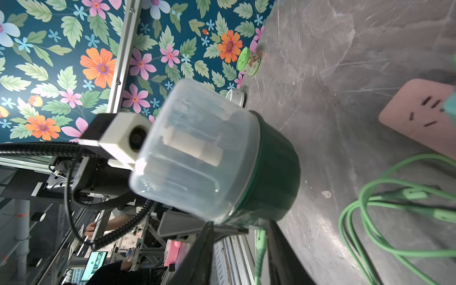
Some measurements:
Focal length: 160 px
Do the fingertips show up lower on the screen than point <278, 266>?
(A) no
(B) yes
A
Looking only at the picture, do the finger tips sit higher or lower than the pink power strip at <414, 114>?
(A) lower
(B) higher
A
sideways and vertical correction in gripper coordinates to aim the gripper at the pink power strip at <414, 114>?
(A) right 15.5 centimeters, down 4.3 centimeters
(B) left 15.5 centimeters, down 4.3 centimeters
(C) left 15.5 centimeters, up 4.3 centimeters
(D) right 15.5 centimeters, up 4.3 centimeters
D
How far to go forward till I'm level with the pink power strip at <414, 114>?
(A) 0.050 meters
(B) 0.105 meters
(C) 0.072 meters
C
